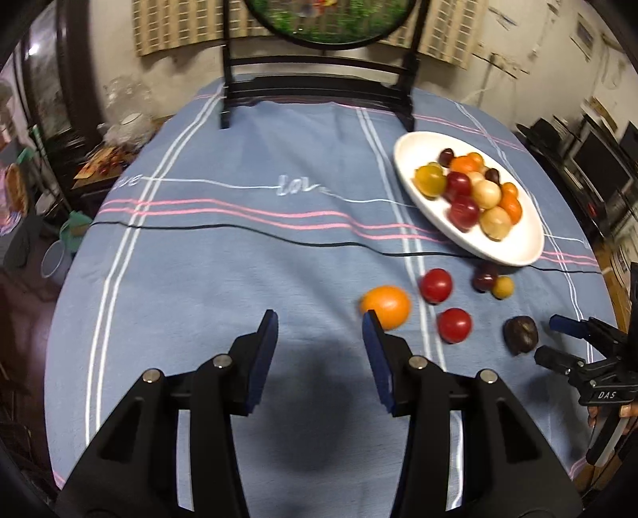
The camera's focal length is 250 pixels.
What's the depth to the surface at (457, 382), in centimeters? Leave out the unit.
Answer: 6.9
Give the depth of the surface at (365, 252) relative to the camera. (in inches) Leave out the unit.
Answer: 9.0
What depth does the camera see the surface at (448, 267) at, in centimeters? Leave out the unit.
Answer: 22.9
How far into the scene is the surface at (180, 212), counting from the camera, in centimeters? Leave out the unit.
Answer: 23.0
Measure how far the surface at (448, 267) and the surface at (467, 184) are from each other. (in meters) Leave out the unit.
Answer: 0.112
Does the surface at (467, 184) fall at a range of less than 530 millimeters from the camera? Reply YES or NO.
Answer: YES
